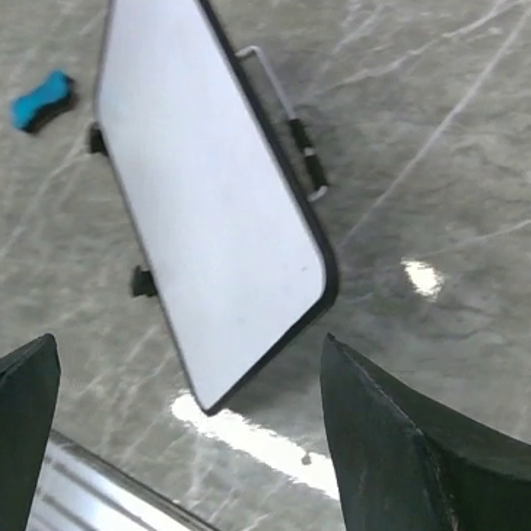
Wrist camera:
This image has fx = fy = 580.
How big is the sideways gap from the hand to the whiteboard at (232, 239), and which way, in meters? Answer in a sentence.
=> The lateral shift required before the jaws line up with the whiteboard at (232, 239) is 0.018 meters right.
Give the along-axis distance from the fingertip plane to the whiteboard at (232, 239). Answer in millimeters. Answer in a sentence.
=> The remaining forward travel before the fingers are even with the whiteboard at (232, 239) is 135 millimeters.
